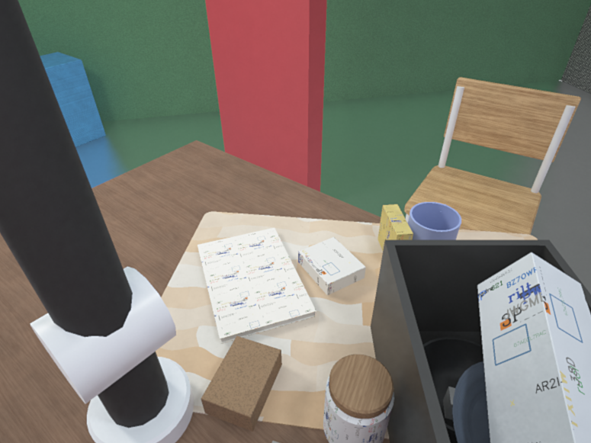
<question>What's the camera's distance to the box at pixel 331,265? Reply in plain English.</question>
<answer>The estimated depth of the box at pixel 331,265 from the camera is 66.1 centimetres.</answer>
<question>What's the camera's distance to the surface at 233,371? Reply in plain English.</question>
<answer>The estimated depth of the surface at 233,371 from the camera is 50.0 centimetres.</answer>
<question>What's the camera's distance to the jar at pixel 358,402? Reply in plain English.</question>
<answer>The estimated depth of the jar at pixel 358,402 from the camera is 39.8 centimetres.</answer>
<question>What's the camera's distance to the surface at 509,386? Reply in plain English.</question>
<answer>The estimated depth of the surface at 509,386 from the camera is 35.7 centimetres.</answer>
<question>What's the camera's distance to the book at pixel 252,284? Reply in plain English.</question>
<answer>The estimated depth of the book at pixel 252,284 from the camera is 64.8 centimetres.</answer>
